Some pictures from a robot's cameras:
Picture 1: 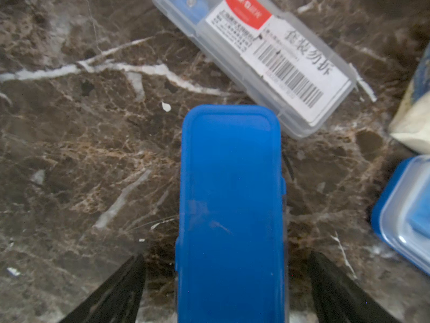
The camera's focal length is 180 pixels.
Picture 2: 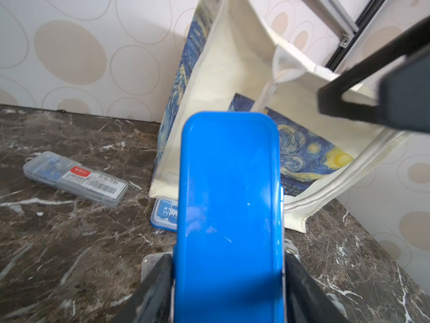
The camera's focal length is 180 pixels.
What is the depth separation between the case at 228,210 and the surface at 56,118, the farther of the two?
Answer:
roughly 27.9 cm
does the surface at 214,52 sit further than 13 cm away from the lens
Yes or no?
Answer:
yes
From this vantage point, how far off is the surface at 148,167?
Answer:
roughly 36.7 cm
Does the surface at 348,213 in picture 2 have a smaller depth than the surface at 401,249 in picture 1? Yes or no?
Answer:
no
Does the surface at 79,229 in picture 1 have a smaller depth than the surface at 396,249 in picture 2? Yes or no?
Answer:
yes
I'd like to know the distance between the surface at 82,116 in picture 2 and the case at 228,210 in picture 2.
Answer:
roughly 43.1 cm
